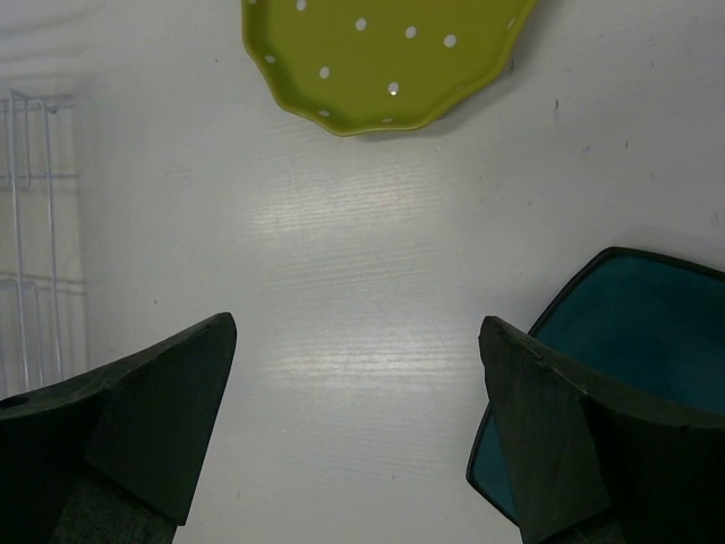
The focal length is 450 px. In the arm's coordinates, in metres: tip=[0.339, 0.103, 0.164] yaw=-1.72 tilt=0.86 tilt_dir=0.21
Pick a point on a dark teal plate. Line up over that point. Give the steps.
Dark teal plate: at (640, 316)
Spot straight below the gripper: (455, 280)
Gap right in the image ~ 0.102 m
Gap up in the image ~ -0.014 m
Image right, in the arm's axes = (cos(yaw), sin(yaw)) = (cos(-1.72), sin(-1.72)) = (-0.149, -0.989)
Image up, in the arm's axes = (-sin(yaw), cos(yaw)) = (0.989, -0.149)
Move = gap right * image right + gap up * image up = 0.102 * (-0.149, -0.989) + (-0.014) * (0.989, -0.149) = (-0.029, -0.099) m
New position = tip + move = (0.339, 0.103) + (-0.029, -0.099) = (0.310, 0.004) m
Distance to move = sqrt((-0.029)**2 + (-0.099)**2) = 0.103 m
Lined up before the move (within 0.02 m)? 0.103 >= 0.02, so no
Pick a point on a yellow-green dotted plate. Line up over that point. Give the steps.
Yellow-green dotted plate: at (354, 65)
Spot straight below the gripper: (455, 280)
Gap right in the image ~ -0.063 m
Gap up in the image ~ 0.137 m
Image right, in the arm's axes = (cos(yaw), sin(yaw)) = (cos(-1.72), sin(-1.72)) = (-0.149, -0.989)
Image up, in the arm's axes = (-sin(yaw), cos(yaw)) = (0.989, -0.149)
Move = gap right * image right + gap up * image up = -0.063 * (-0.149, -0.989) + 0.137 * (0.989, -0.149) = (0.145, 0.042) m
New position = tip + move = (0.339, 0.103) + (0.145, 0.042) = (0.484, 0.145) m
Distance to move = sqrt(0.145**2 + 0.042**2) = 0.151 m
Lined up before the move (within 0.02 m)? 0.151 >= 0.02, so no
